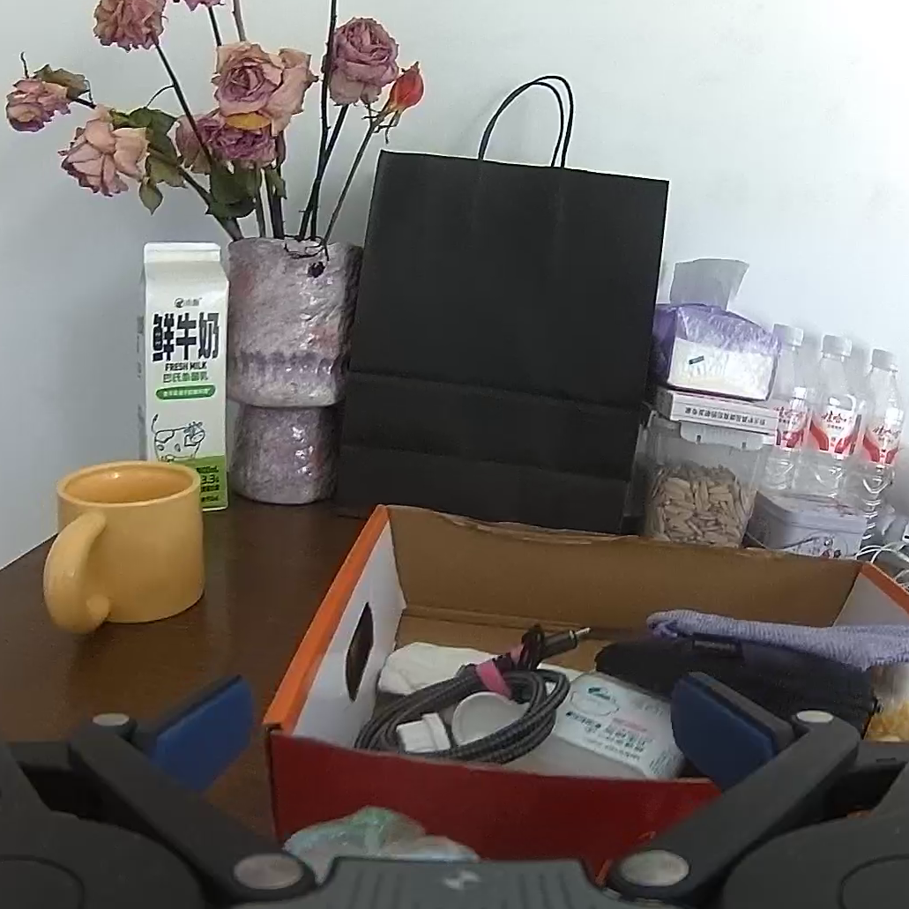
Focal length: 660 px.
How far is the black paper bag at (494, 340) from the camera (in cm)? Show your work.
True span: about 25.1 cm
Edge pixels: (353, 326), (648, 356)
Span in the image = sqrt((648 - 353)^2 + (356 - 326)^2) = 297 px
Distance from the camera = focal length * true span / span in the image = 660 * 25.1 / 297 = 55.8 cm
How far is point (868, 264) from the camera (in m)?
0.587
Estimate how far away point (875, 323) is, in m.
0.607
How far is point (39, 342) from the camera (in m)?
0.669
